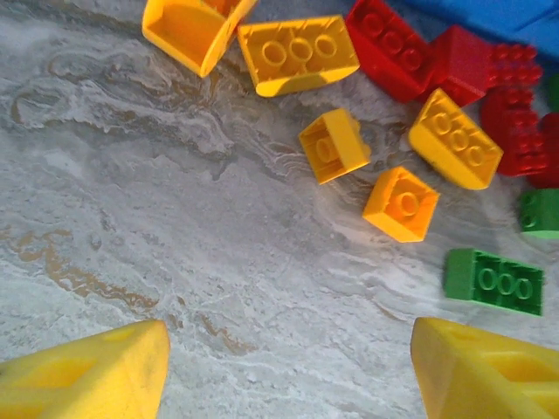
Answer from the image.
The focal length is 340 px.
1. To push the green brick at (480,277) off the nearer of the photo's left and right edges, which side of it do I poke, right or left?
left
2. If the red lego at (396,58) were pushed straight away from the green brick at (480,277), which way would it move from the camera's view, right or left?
left
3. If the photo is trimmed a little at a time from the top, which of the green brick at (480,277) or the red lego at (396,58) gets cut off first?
the red lego
